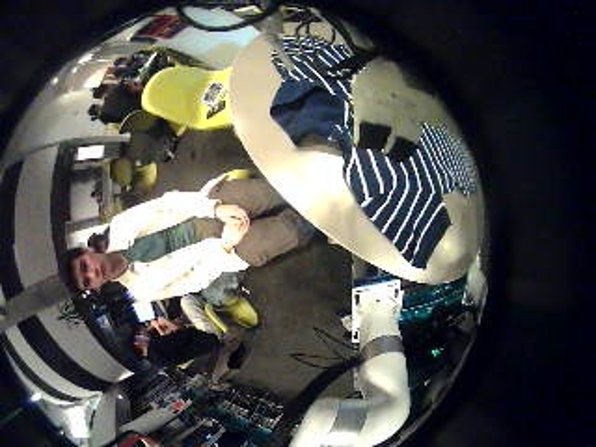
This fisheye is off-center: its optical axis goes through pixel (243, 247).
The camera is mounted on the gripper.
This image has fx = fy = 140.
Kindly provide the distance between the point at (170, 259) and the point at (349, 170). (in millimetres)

660 millimetres

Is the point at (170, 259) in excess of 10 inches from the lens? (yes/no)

Yes

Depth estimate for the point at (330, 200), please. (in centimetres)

21.7 centimetres

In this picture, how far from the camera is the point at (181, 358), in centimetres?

85.3 centimetres

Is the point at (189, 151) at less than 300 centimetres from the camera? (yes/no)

Yes

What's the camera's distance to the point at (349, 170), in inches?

6.7 inches

